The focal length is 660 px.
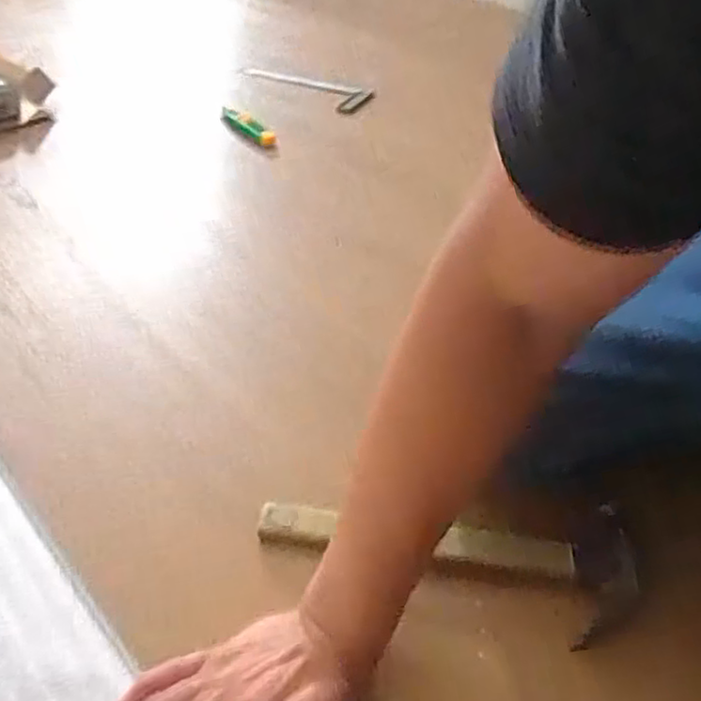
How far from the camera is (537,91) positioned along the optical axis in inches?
9.99

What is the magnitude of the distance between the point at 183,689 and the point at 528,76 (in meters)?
0.385

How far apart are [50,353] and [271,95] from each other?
2.688 feet

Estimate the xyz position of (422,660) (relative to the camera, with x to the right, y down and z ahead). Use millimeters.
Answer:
(50, 215, 458)

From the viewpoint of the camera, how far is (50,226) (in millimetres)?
902

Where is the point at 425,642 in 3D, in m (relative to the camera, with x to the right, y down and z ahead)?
(0.053, 0.206, 0.467)

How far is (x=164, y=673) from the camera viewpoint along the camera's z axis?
0.419 m

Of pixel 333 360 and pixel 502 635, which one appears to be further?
pixel 333 360

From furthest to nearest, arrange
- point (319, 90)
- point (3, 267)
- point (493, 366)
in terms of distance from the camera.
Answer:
point (319, 90), point (3, 267), point (493, 366)

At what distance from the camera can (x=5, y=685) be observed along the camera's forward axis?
0.445m

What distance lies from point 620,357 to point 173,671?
0.352 metres

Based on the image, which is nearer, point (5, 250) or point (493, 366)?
point (493, 366)

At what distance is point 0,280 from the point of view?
78.5cm

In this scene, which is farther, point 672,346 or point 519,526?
point 519,526

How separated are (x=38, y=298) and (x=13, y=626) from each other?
404 mm

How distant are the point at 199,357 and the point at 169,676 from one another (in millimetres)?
366

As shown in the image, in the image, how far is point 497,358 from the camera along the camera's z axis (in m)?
0.370

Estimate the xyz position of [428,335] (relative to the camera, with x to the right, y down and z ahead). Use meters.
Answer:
(0.043, -0.008, 0.366)

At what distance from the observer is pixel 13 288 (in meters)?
0.777

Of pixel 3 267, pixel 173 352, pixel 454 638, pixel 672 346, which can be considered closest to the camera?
pixel 672 346

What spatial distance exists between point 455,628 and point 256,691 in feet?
0.518

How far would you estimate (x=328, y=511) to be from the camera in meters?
0.533

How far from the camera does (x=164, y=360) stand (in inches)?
27.93
